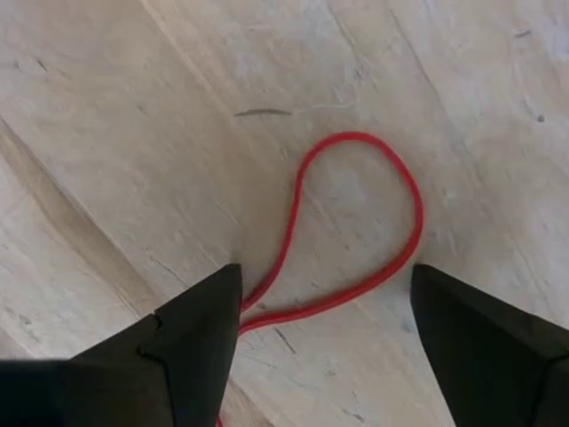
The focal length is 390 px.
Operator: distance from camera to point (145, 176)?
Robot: 0.091 meters
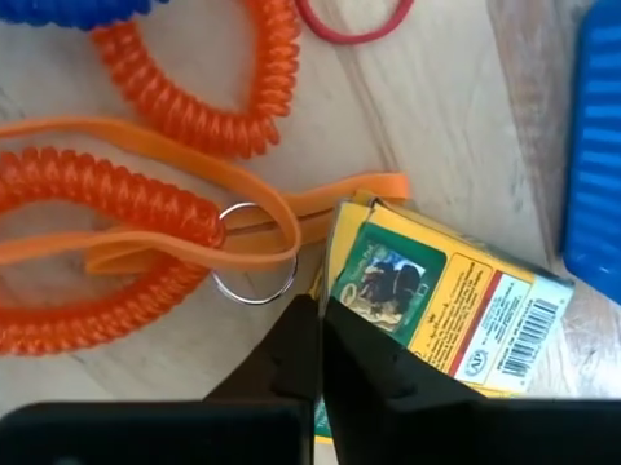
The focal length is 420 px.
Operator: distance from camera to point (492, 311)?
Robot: 0.123 meters
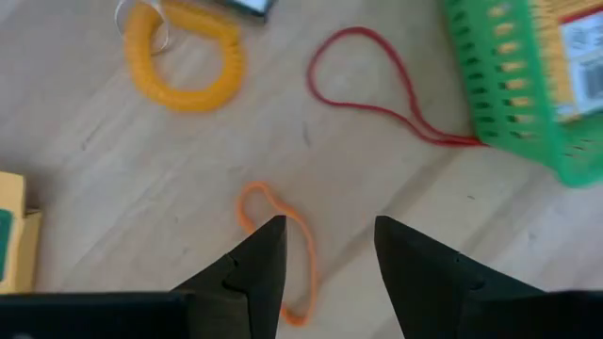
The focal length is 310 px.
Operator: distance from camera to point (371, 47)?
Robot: 0.149 meters
